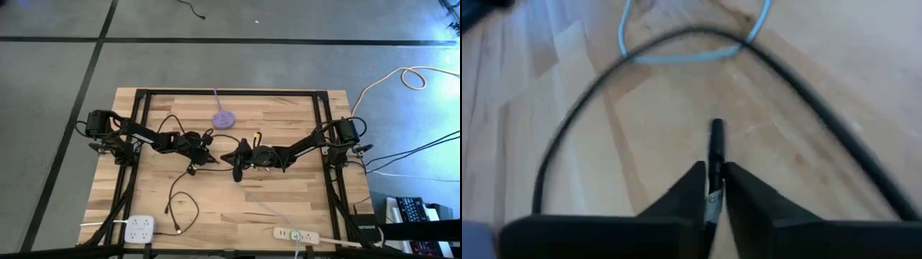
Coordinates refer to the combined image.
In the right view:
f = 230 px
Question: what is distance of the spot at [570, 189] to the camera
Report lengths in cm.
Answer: 17 centimetres

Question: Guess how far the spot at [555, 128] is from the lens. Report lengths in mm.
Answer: 212 millimetres

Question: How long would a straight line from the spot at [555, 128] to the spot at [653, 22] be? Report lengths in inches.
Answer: 5 inches

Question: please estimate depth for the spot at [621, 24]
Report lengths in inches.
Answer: 10 inches

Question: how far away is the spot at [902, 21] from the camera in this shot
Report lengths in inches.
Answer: 5 inches

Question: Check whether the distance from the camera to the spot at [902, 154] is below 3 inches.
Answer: nope

